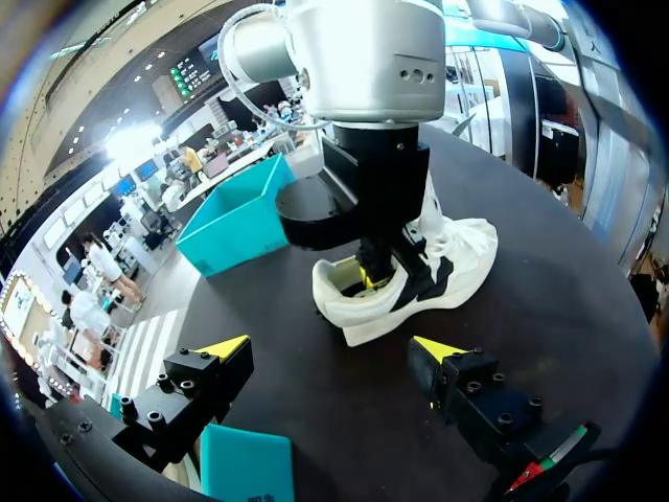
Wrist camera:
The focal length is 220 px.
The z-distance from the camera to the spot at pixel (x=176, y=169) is 4385 mm.
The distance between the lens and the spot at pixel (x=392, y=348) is 266 mm.
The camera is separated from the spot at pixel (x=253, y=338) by 359 mm.
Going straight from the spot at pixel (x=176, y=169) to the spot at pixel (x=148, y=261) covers 2626 mm.
